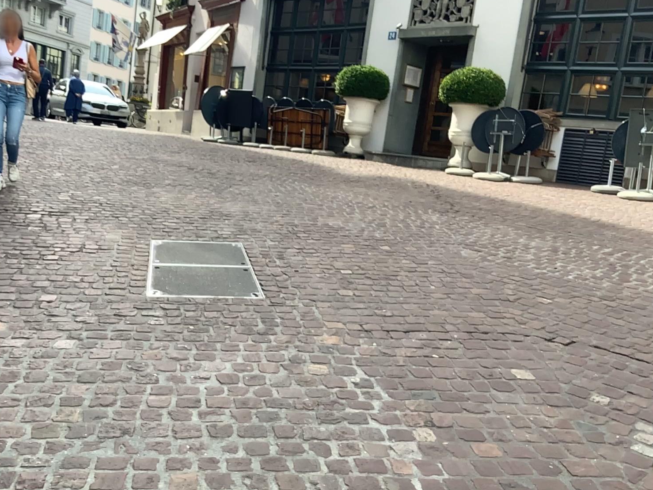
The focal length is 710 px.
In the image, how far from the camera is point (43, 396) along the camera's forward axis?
258cm

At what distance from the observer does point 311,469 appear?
90.6 inches

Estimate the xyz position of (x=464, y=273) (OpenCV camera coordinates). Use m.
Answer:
(0.94, 0.20, 4.91)

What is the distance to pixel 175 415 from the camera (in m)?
2.53

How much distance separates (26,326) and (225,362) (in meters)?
0.98

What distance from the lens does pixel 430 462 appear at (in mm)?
2429

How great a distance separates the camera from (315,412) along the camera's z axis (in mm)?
2684

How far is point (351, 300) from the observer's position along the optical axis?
4.11 metres

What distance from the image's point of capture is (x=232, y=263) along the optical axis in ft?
15.1

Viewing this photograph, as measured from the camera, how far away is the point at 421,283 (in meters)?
4.58

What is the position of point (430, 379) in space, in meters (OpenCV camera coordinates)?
(0.45, 0.59, 3.10)

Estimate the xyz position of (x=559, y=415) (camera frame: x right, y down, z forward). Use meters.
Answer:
(0.93, 0.69, 2.87)

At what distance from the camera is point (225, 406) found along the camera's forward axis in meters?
2.65

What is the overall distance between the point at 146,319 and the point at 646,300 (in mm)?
3222
